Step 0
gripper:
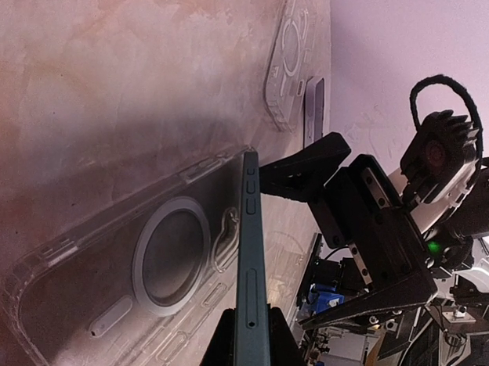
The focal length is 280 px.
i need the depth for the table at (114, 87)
8 cm
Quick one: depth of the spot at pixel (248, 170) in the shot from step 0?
14 cm
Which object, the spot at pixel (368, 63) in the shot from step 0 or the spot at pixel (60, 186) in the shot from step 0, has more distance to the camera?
the spot at pixel (368, 63) in the shot from step 0
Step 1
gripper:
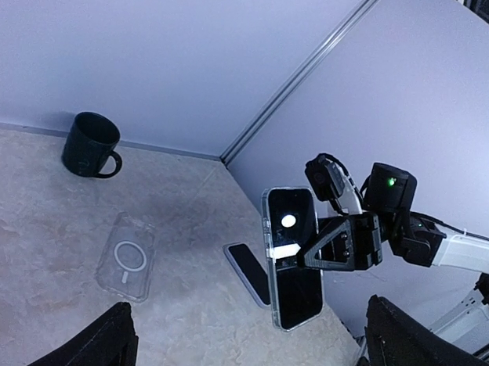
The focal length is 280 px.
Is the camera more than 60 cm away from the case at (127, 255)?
no
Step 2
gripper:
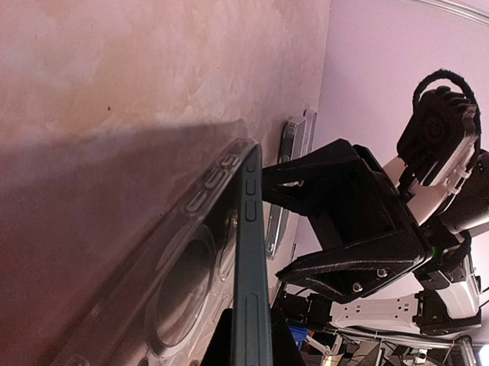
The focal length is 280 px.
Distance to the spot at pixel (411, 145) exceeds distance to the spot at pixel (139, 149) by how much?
8 cm
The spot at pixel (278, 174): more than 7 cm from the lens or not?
yes
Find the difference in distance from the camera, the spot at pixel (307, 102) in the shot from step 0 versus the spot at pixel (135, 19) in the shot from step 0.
23 cm
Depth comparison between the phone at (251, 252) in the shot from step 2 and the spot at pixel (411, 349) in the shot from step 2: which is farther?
the spot at pixel (411, 349) in the shot from step 2
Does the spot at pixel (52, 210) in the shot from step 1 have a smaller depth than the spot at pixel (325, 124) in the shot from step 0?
yes
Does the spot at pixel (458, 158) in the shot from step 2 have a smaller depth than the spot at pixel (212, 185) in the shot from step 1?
yes
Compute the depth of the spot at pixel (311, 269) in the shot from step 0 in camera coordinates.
59 cm
